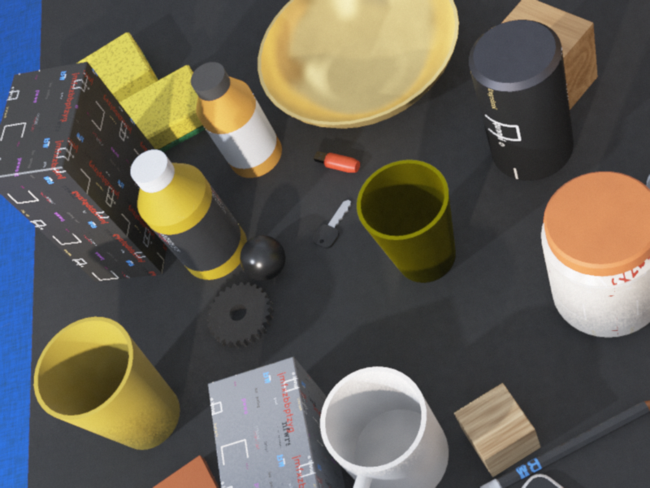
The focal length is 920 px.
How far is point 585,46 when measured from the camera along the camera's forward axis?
0.73 m

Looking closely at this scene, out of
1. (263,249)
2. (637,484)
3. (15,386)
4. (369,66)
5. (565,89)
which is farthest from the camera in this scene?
(15,386)

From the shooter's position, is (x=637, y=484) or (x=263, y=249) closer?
(x=637, y=484)

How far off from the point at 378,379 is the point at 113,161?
0.934ft

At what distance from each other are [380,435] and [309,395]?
66 mm

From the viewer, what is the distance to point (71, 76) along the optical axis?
2.348 ft

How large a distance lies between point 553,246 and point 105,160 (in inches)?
14.00

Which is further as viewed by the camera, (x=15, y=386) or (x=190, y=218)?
(x=15, y=386)

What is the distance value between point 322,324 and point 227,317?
8.1 centimetres

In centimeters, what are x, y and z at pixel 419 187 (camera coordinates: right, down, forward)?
(7.2, -4.3, 70.0)

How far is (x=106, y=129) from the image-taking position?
0.74m

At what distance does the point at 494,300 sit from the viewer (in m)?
0.70

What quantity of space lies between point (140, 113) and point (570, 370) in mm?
464

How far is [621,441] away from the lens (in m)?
0.62

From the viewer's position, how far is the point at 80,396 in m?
0.70

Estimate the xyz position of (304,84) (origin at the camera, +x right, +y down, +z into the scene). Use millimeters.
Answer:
(-19, -148, 856)

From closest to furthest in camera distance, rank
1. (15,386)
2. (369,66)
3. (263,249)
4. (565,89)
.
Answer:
(565,89) < (263,249) < (369,66) < (15,386)

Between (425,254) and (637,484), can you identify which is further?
(425,254)

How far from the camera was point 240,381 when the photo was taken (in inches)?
25.18

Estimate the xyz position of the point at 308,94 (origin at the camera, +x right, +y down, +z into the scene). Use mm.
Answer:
(-15, -137, 848)

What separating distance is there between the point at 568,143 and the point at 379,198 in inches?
6.19

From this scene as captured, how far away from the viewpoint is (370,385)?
63.4 centimetres

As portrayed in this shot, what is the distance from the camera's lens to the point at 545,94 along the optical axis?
655 millimetres
